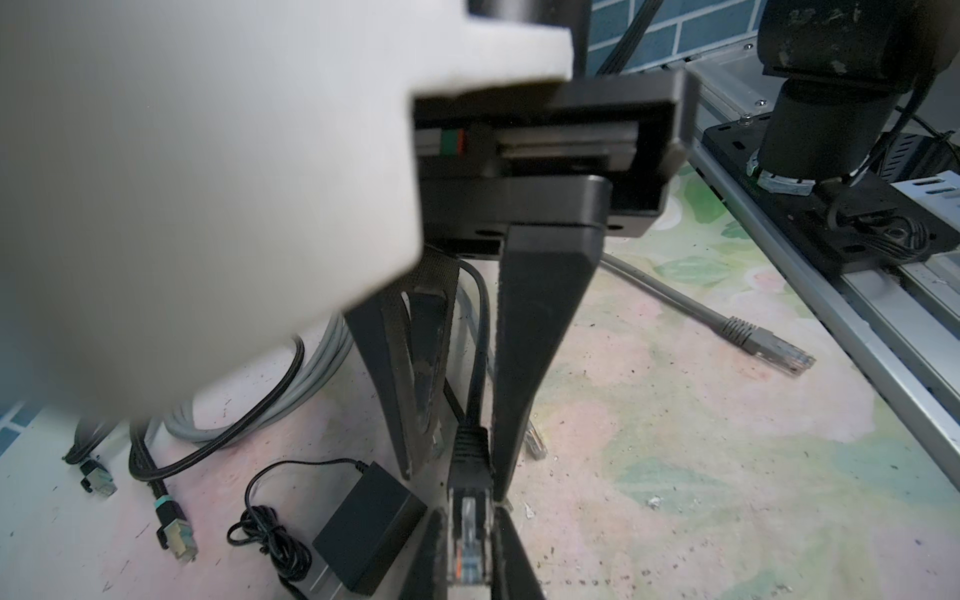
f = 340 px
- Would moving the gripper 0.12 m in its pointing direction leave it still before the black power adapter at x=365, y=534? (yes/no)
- no
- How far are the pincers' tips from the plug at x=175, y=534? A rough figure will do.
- I estimate 0.24 m.
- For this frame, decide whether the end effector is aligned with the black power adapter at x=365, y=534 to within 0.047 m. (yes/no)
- no
